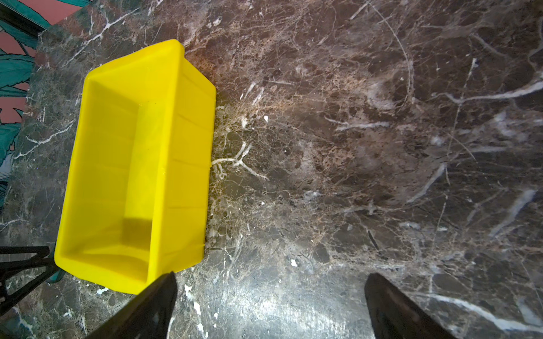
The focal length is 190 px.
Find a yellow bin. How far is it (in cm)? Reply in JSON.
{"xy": [133, 230], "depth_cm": 27.5}
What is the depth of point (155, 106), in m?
0.29
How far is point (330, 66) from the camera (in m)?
0.21
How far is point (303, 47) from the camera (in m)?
0.22
